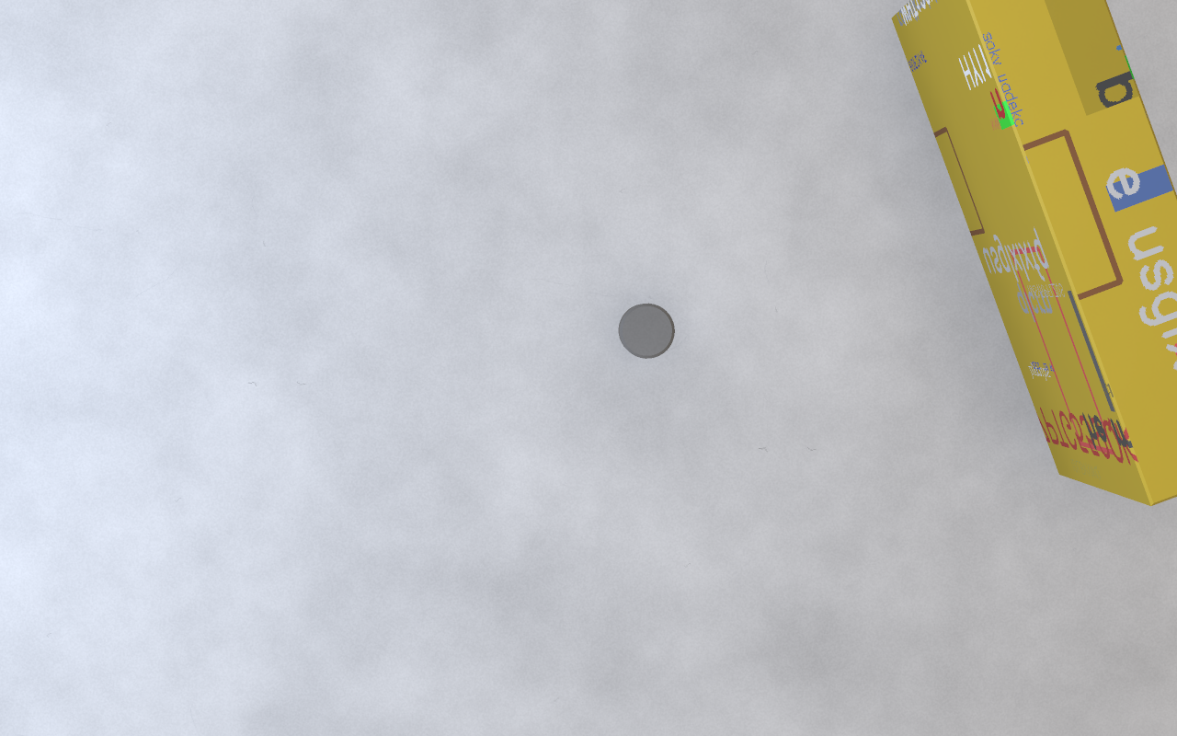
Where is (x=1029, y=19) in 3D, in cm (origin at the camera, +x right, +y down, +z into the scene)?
(13.2, -10.5, 48.5)

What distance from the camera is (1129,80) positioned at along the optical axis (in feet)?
1.59

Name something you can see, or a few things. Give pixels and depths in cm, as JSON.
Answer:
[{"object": "cylinder", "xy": [646, 330], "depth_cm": 56.1}]

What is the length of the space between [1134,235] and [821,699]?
20.7 centimetres

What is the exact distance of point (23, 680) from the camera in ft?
1.94

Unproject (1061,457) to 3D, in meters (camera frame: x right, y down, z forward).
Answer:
(0.168, 0.032, 0.575)

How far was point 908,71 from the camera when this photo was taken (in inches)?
22.97

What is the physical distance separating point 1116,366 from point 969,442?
105mm

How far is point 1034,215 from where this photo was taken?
0.50 m

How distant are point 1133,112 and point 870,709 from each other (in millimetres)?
236

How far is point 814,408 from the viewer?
23.14 inches

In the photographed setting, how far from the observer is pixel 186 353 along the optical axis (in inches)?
23.13

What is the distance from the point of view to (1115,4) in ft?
1.91

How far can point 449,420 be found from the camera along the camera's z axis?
1.929 feet

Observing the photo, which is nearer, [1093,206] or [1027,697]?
[1093,206]

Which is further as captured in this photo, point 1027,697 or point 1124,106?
point 1027,697

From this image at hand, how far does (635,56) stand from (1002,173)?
0.14 m

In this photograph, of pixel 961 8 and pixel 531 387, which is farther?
pixel 531 387
